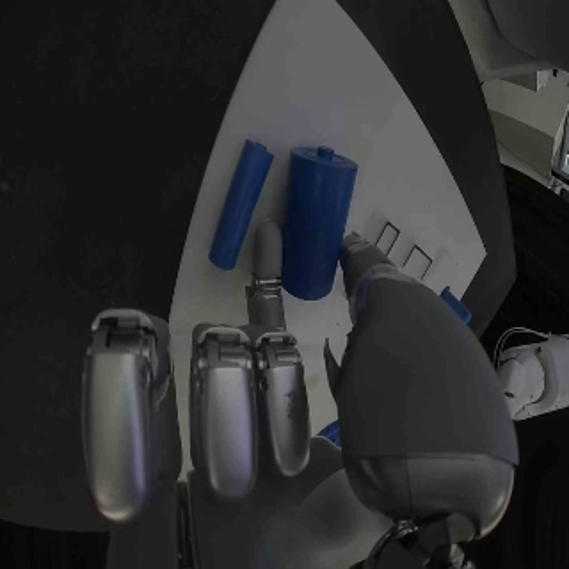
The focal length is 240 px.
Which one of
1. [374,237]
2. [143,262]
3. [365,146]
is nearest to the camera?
[143,262]

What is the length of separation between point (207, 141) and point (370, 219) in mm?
115

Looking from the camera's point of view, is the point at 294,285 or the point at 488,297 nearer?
the point at 294,285

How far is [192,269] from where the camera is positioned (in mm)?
124

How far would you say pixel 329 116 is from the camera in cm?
11.7

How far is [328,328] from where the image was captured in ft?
0.66

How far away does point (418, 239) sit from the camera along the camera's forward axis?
19.5 centimetres

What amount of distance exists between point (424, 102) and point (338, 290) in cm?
13.4

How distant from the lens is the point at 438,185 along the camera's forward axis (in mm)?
178

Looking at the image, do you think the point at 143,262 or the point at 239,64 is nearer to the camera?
the point at 239,64

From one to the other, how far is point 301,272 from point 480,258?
0.34 metres

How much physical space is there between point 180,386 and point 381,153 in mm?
182

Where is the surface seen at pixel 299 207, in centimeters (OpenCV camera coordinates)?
(0.7, -3.0, 11.3)

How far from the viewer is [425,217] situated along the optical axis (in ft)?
0.61

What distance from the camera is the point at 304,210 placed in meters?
0.11

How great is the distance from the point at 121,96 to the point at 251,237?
8.5 cm

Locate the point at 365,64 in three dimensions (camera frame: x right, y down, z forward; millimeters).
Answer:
(43, -102, 110)

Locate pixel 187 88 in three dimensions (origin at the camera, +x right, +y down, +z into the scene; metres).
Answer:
(-0.043, -0.068, 0.088)

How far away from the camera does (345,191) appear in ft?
0.36

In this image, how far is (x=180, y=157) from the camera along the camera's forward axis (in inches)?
3.93

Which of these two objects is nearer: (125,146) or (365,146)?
(125,146)

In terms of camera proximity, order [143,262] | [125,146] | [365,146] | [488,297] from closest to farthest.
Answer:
[125,146]
[143,262]
[365,146]
[488,297]
